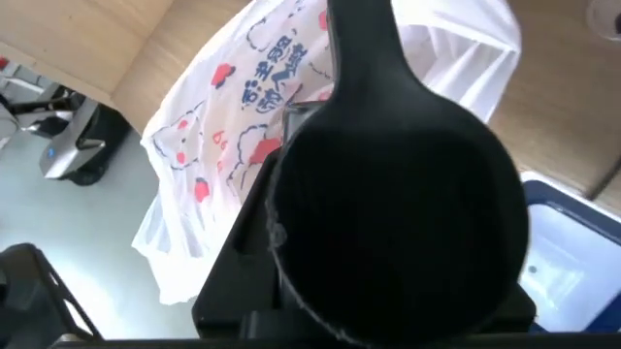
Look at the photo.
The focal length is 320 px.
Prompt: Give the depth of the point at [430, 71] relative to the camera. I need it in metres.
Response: About 0.314m

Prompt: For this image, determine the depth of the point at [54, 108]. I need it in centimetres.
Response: About 152.1cm

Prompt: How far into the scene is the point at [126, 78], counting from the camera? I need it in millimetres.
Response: About 567mm

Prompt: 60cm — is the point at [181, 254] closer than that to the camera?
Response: Yep

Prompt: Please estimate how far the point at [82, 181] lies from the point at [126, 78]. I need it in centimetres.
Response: About 136.4cm

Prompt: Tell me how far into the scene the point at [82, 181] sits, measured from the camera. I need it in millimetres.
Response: About 1617mm

